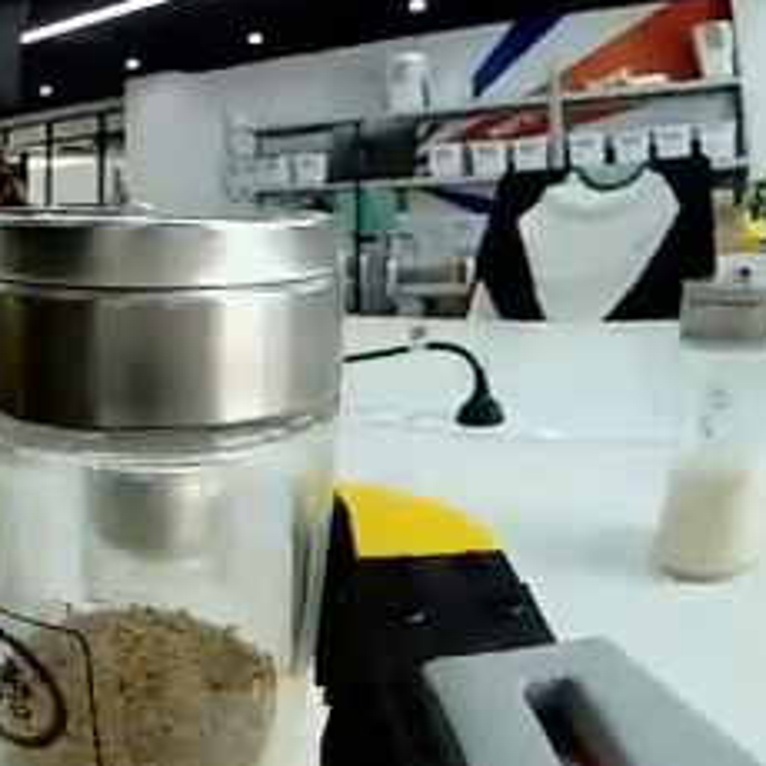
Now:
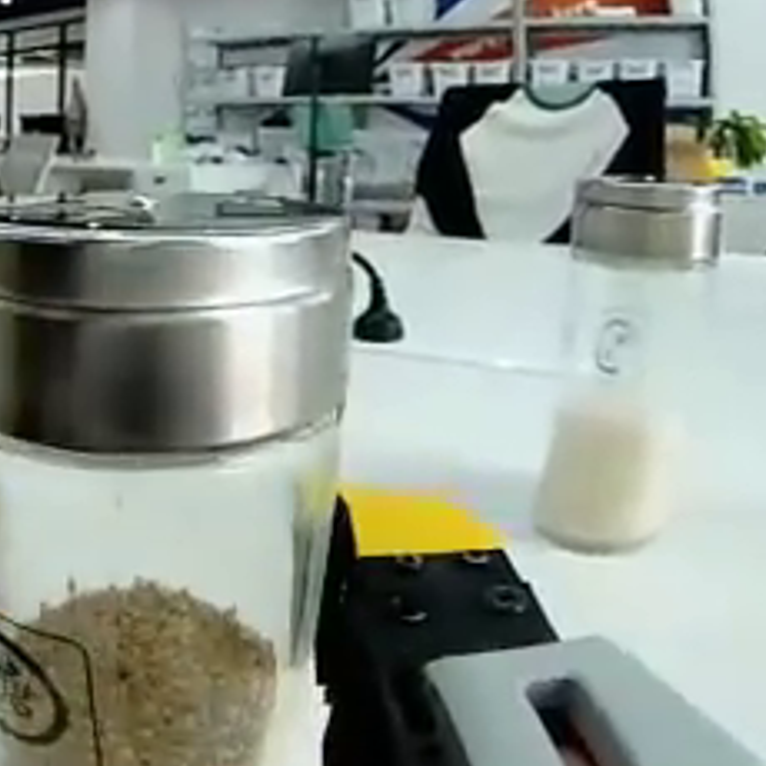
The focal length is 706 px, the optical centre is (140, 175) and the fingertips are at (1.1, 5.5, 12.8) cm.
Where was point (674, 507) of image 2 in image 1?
[764, 541]
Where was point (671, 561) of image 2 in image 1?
[752, 588]
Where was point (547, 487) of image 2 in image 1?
[665, 531]
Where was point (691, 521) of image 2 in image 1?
out of view
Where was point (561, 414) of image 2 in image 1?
[675, 471]
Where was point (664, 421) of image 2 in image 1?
[754, 467]
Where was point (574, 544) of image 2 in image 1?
[684, 576]
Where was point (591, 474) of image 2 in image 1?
[701, 516]
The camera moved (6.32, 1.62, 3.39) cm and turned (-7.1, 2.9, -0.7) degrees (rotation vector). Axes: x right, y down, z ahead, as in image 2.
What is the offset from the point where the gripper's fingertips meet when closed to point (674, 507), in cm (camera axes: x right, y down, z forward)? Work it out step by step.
In image 1: (764, 541)
Lens distortion: too large to triangulate
Depth ≈ 18.4 cm
Right of the camera ≈ 19.9 cm
Down from the camera ≈ 12.4 cm
Offset = (right, down, depth) − fingertips = (19.9, 12.4, 18.4) − (1.1, 5.5, 12.8) = (18.8, 6.9, 5.6) cm
If I closed now, would that point be between the fingertips? no
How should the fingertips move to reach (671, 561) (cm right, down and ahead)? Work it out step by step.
In image 1: (752, 588)
Lens distortion: too large to triangulate
Depth ≈ 15.3 cm
Right of the camera ≈ 17.2 cm
Down from the camera ≈ 12.5 cm
Offset = (right, down, depth) − fingertips = (17.2, 12.5, 15.3) − (1.1, 5.5, 12.8) = (16.1, 7.0, 2.5) cm
If I closed now, would that point be between the fingertips? no
